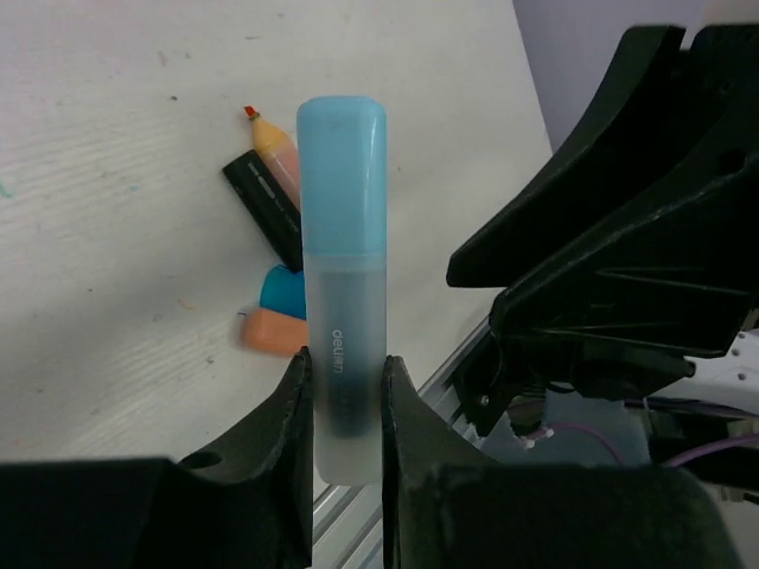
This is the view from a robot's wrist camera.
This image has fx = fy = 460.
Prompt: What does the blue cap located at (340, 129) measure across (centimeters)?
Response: Just about 2.3 centimeters.

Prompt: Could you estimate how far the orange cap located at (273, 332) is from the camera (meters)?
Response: The depth is 0.256 meters.

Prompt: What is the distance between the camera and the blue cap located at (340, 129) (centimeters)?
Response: 12.0 centimeters, roughly.

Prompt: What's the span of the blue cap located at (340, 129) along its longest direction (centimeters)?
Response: Looks like 4.2 centimeters.

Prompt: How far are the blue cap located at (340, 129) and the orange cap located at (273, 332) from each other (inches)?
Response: About 6.3 inches apart.

